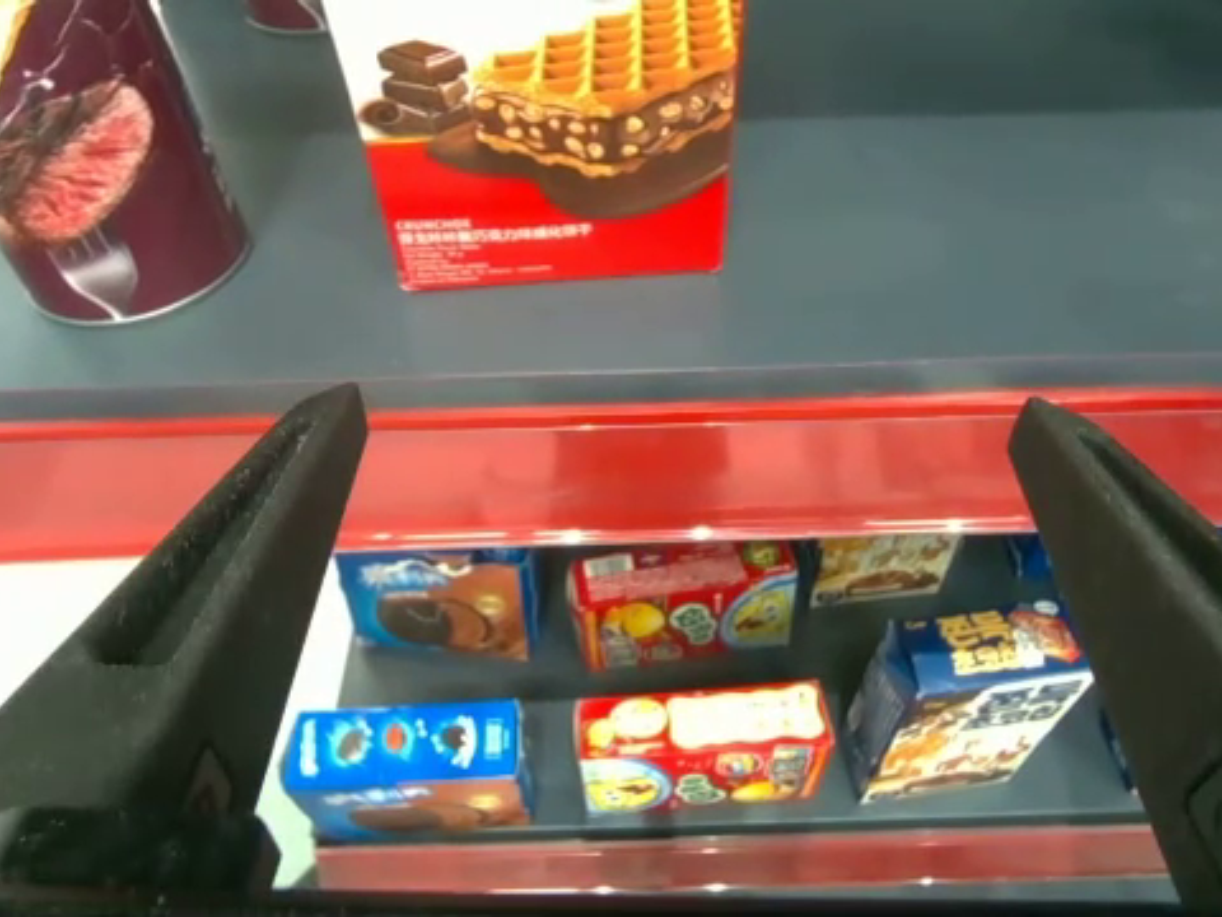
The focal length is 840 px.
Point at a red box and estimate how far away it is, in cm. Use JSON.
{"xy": [681, 750], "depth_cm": 47.6}
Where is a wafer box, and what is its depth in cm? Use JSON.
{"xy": [546, 110], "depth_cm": 21.1}
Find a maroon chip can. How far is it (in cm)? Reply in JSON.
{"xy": [36, 85], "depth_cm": 19.8}
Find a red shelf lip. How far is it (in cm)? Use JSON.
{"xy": [866, 462], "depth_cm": 22.9}
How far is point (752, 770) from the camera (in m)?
0.495
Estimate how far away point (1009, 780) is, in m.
0.530
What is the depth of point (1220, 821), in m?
0.081
